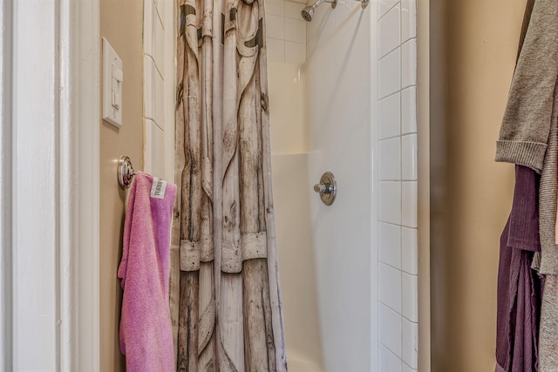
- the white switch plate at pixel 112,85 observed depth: 42.3 centimeters
